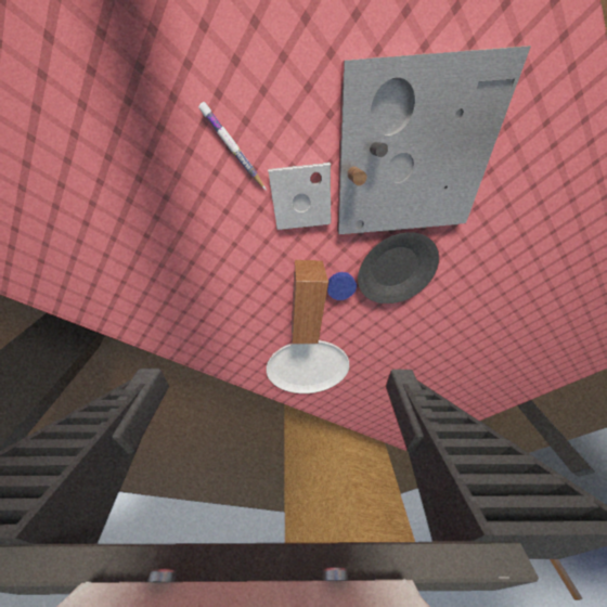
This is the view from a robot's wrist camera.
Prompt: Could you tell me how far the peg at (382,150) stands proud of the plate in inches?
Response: 1 inch.

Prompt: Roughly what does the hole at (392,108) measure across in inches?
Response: 2 inches.

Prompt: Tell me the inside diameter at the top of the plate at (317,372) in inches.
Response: 8 inches.

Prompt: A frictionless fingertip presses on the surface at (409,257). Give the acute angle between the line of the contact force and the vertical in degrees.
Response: 1°.

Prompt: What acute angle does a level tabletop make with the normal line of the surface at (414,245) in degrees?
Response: 63°.

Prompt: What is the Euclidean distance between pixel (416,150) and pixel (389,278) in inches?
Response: 8 inches.

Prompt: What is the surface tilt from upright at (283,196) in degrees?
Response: 90°.

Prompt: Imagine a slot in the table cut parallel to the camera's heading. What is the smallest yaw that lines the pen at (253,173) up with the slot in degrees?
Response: 31°.

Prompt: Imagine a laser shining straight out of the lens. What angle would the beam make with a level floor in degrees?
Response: 52°.

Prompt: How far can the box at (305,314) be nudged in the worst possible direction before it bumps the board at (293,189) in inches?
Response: 2 inches.

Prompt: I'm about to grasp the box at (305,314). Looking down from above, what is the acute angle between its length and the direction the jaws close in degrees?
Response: 86°.

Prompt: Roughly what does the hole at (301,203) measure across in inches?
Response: 1 inch.

